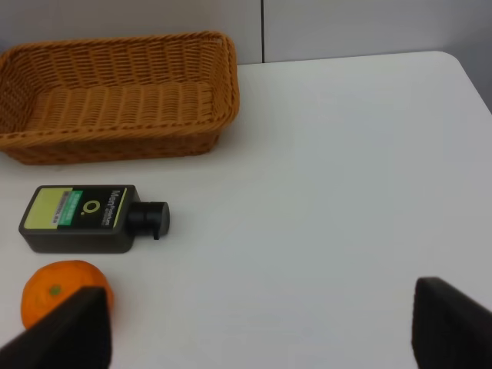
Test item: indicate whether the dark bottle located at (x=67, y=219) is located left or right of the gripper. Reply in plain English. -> The dark bottle located at (x=67, y=219) is positioned to the gripper's left.
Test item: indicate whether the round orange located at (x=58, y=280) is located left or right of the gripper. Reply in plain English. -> The round orange located at (x=58, y=280) is positioned to the gripper's left.
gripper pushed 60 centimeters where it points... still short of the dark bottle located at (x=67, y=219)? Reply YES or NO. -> NO
